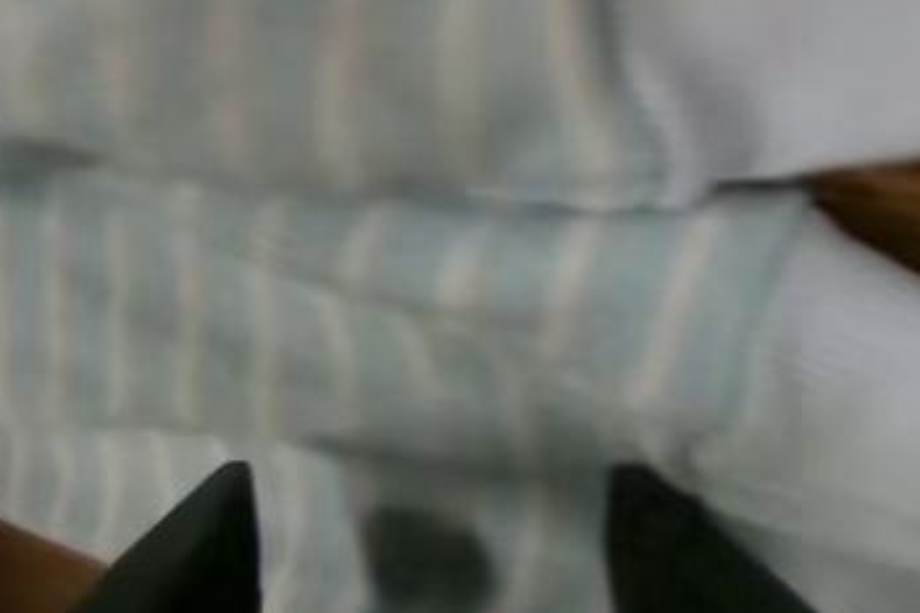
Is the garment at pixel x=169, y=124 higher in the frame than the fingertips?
Yes.

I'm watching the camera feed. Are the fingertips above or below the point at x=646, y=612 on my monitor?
Above.

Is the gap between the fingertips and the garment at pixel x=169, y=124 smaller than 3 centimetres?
No.

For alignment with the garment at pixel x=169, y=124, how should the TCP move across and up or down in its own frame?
3.4 centimetres to the left, then 3.7 centimetres up.

